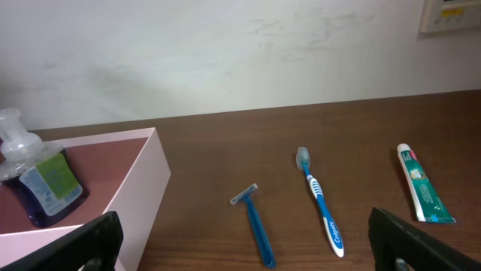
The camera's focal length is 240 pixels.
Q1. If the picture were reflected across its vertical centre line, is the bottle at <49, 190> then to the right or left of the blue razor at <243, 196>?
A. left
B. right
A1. B

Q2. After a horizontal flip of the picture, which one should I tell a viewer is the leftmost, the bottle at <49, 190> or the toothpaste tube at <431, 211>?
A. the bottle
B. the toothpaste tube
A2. B

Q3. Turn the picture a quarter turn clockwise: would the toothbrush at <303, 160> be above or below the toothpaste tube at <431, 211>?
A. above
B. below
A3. A

